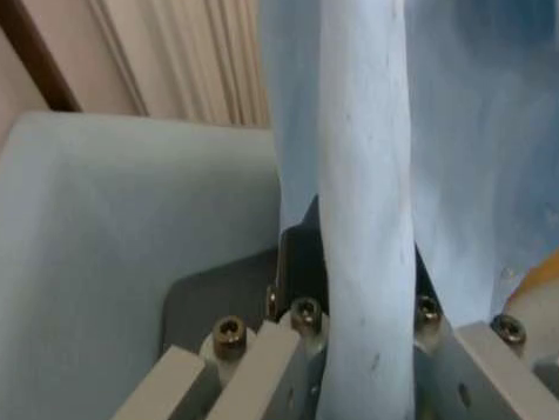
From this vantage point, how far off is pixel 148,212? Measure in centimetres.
74.8 centimeters.

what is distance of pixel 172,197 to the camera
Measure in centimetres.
73.7 centimeters.

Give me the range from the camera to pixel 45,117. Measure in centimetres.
66.4 centimeters.

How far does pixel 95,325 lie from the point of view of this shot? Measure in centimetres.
64.4 centimeters.

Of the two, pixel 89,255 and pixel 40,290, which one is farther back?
Pixel 89,255.

